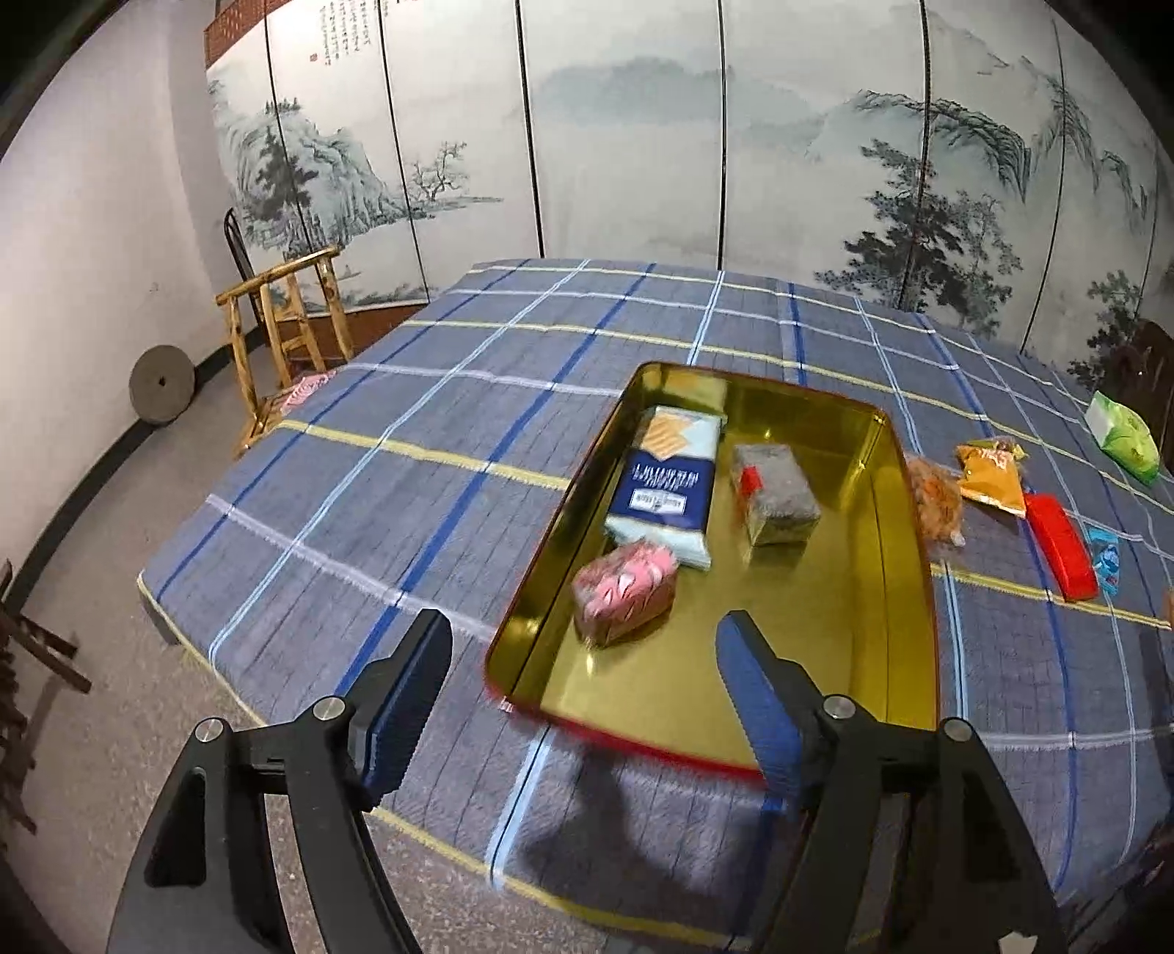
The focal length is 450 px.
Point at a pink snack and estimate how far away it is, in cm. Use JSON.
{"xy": [625, 588], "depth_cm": 19.0}
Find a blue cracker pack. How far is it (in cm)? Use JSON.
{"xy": [666, 485], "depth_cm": 25.3}
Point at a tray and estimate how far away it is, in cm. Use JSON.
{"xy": [845, 604], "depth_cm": 20.8}
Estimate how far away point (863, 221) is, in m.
0.78
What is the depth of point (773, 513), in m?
0.22
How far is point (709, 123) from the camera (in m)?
0.76
